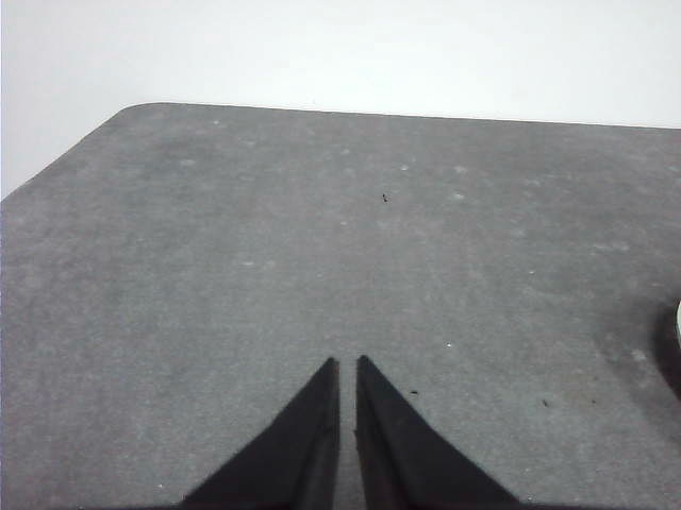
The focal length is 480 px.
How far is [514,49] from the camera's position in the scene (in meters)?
0.659

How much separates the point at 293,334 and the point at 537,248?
230 mm

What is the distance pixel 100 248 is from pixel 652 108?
0.749 m

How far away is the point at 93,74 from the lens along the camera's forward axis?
66.7 cm

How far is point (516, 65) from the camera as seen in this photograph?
671mm

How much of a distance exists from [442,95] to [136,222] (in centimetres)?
46.8

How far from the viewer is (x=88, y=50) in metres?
0.650

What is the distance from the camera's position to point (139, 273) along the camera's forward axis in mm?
347

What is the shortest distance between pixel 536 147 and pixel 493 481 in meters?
0.618

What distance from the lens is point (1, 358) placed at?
27.2 centimetres

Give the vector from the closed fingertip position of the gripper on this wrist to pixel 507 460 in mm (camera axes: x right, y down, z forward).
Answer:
(76, 71, 114)

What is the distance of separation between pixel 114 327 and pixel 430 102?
1.790 feet

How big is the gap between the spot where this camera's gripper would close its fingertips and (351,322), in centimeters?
19.3

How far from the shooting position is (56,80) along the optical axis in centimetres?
66.9

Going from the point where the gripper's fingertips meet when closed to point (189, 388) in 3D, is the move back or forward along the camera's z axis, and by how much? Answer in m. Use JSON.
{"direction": "forward", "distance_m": 0.140}

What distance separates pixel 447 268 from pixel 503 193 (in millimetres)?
164

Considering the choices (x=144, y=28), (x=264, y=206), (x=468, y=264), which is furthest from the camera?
(x=144, y=28)

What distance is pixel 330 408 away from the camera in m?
0.098

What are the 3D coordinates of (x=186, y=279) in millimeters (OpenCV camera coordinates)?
(-115, 17, 344)

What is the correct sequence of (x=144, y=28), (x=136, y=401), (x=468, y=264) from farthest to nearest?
1. (x=144, y=28)
2. (x=468, y=264)
3. (x=136, y=401)

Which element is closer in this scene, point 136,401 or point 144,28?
point 136,401

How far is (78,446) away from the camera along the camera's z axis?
229 millimetres

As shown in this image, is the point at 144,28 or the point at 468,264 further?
the point at 144,28

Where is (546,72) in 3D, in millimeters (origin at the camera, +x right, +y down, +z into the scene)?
(276, -256, 677)

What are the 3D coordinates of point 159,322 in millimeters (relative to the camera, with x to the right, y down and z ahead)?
(-119, 42, 305)

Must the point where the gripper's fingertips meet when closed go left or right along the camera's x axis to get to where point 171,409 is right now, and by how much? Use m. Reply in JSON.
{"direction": "left", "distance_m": 0.092}

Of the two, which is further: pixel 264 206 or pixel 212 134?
pixel 212 134
